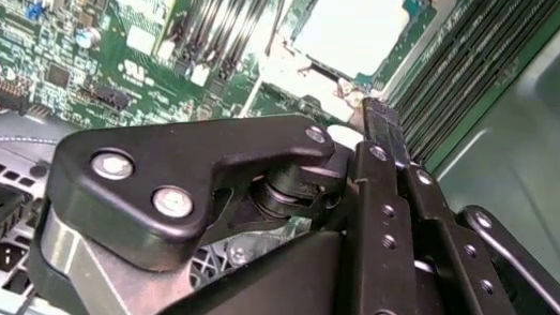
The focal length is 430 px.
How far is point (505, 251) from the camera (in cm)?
11.1
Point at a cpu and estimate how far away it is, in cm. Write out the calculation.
Location: (353, 19)
Edges: (317, 0), (394, 45)
Size in the image = √((394 − 317)² + (45 − 0)²) = 89 px
Real size ≈ 4.4 cm
Distance from the camera = focal length × real size ÷ size in the image = 430 × 4.4 ÷ 89 = 21.3 cm
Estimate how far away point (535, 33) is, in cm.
21.7
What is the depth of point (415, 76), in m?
0.233
